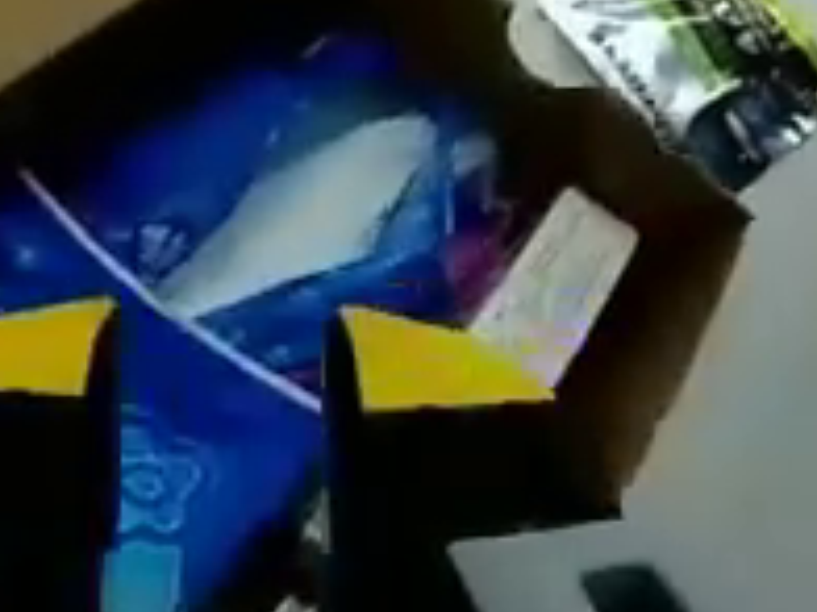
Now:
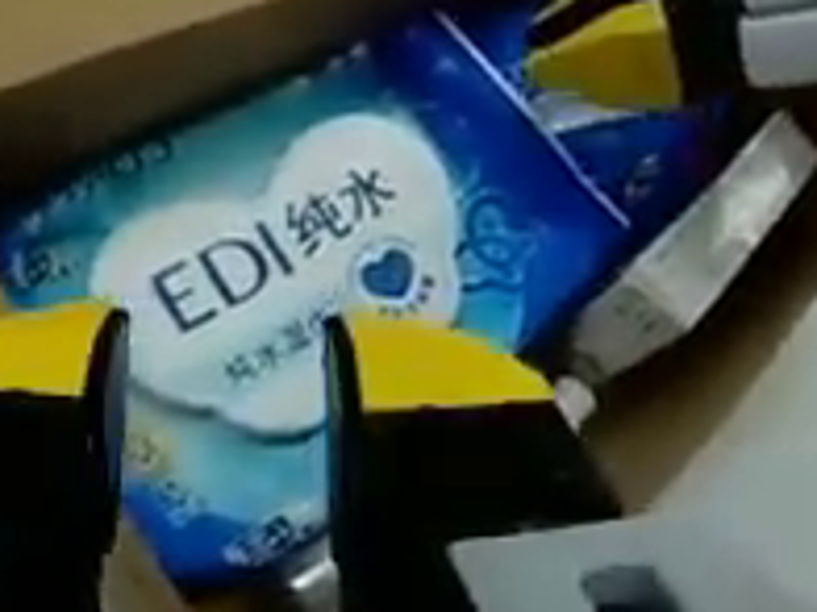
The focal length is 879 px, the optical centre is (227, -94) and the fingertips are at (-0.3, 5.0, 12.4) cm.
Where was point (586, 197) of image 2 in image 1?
[262, 389]
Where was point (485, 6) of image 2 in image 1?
[102, 135]
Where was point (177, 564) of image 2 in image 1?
out of view
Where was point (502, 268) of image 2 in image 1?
[155, 510]
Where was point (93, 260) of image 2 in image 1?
out of view
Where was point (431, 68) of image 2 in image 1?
[11, 259]
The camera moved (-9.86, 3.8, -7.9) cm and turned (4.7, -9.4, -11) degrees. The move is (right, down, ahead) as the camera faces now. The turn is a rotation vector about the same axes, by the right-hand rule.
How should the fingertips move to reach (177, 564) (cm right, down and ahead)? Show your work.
Match in image 1: out of view, so can't triangulate
Estimated depth ≈ 16.9 cm
Right of the camera ≈ -1.2 cm
Down from the camera ≈ 15.9 cm
Offset = (right, down, depth) − fingertips = (-1.2, 15.9, 16.9) − (-0.3, 5.0, 12.4) = (-0.9, 10.9, 4.5) cm
Between the fingers? no
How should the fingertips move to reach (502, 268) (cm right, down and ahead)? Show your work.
Match in image 1: (155, 510)
Lens distortion: too large to triangulate
Estimated depth ≈ 23.1 cm
Right of the camera ≈ 8.0 cm
Down from the camera ≈ 10.5 cm
Offset = (right, down, depth) − fingertips = (8.0, 10.5, 23.1) − (-0.3, 5.0, 12.4) = (8.3, 5.5, 10.7) cm
Between the fingers? no
